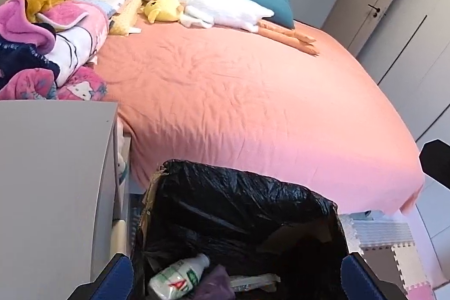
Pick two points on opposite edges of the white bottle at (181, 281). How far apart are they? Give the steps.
Physical span ≈ 6.2 cm
Endpoints: (171, 264), (188, 293)
Apparent span = √((188 - 171)² + (293 - 264)²) = 34 px
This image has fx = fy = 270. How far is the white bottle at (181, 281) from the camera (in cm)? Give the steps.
Depth = focal length × physical span / apparent span = 270 × 6.2 / 34 = 49.2 cm
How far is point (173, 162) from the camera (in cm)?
40.7
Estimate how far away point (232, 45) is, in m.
1.15
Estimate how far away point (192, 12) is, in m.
1.16
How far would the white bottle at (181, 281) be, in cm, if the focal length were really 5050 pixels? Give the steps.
Depth = focal length × physical span / apparent span = 5050 × 6.2 / 34 = 920.9 cm
